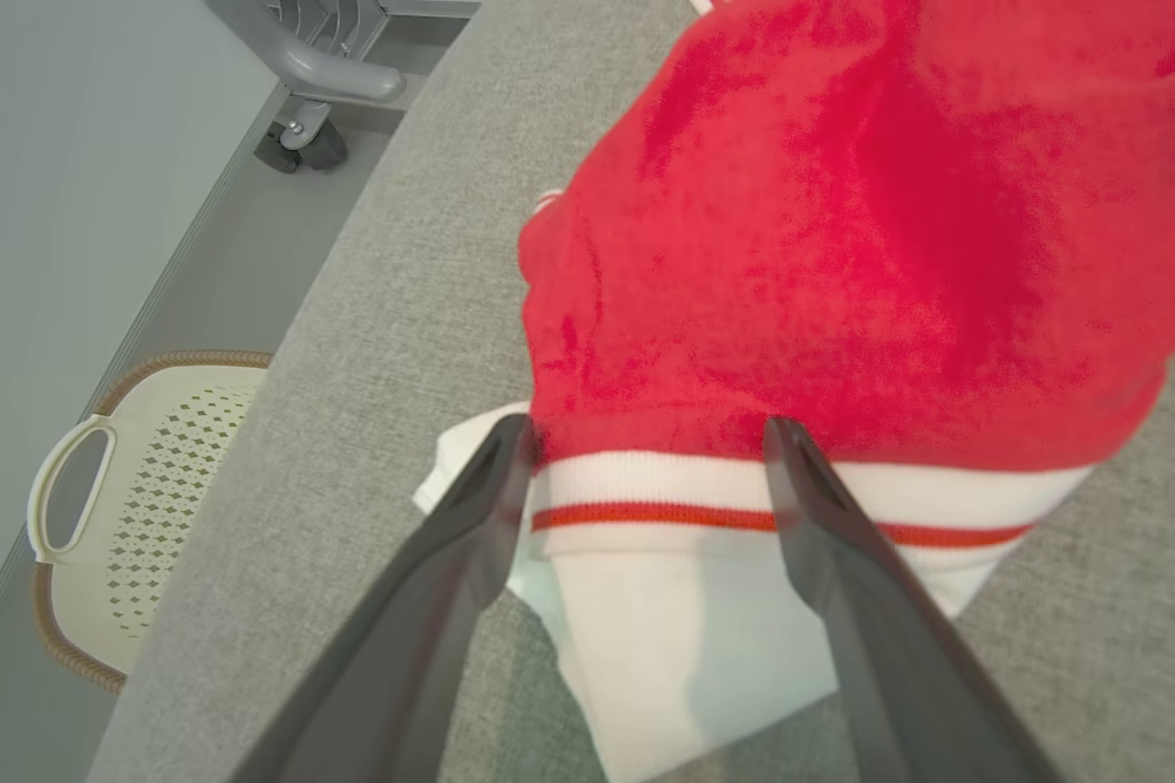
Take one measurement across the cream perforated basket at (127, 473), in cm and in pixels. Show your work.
Actual size ≈ 23.5 cm
Endpoints: (48, 650), (183, 352)
Size in pixels = √((183 - 48)² + (650 - 352)²) = 327 px
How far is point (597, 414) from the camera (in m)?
0.11
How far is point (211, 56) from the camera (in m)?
0.56
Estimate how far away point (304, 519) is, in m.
0.14
